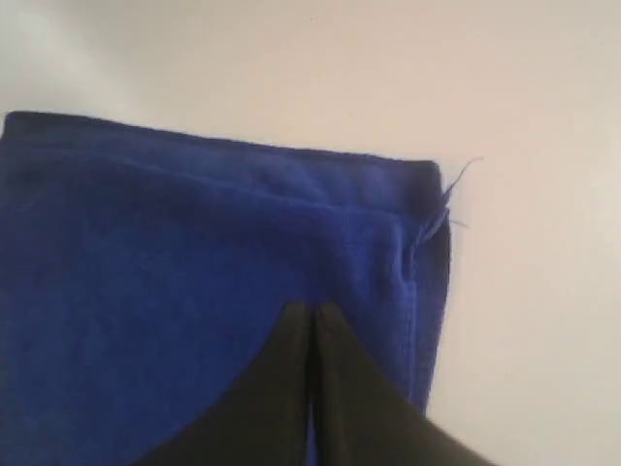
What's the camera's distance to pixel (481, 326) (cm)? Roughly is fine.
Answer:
~22 centimetres
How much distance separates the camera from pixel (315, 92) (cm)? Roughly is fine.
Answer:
~29 centimetres
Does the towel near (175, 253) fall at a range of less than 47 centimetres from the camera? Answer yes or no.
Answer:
yes
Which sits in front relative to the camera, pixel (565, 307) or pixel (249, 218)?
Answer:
pixel (565, 307)
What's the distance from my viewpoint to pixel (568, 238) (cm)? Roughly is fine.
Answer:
~23 centimetres
